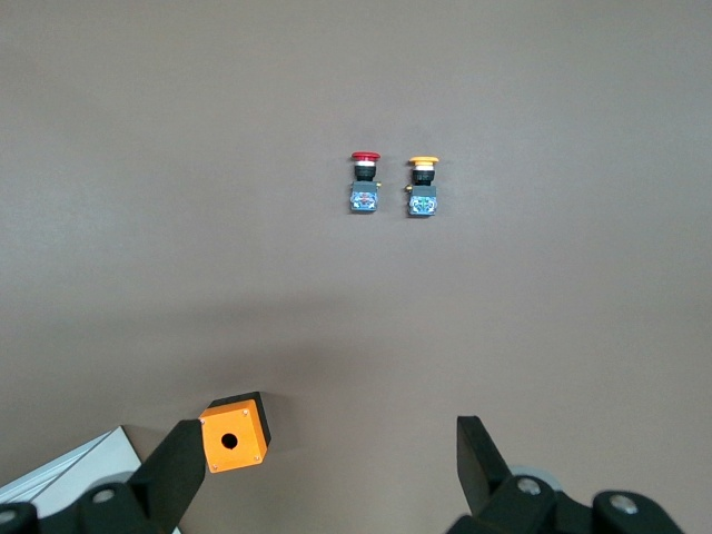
The forward offset of the red-capped button from the gripper's fingertips along the gripper's axis is 17 in.
For a straight-on approach to the red-capped button, shift the end effector 1 in to the right and 6 in up.
